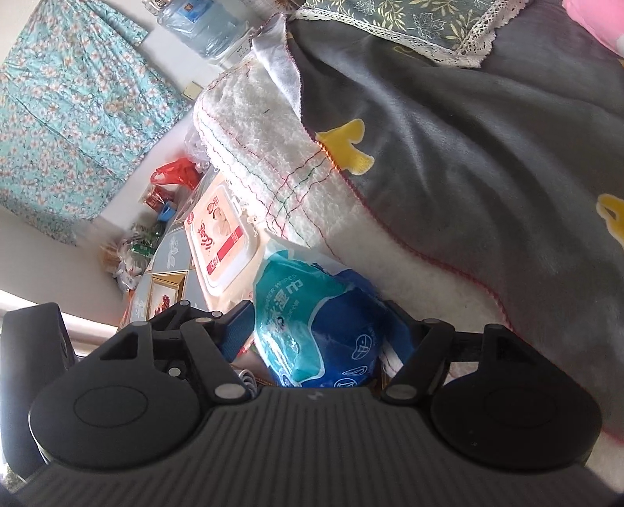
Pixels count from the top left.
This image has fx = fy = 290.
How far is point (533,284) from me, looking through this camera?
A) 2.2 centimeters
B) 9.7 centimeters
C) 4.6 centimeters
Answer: B)
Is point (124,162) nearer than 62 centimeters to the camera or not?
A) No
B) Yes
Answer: A)
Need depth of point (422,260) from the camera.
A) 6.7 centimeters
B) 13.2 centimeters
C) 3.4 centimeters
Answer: B)
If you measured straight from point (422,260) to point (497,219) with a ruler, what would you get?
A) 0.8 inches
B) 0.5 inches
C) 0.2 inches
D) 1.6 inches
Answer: D)
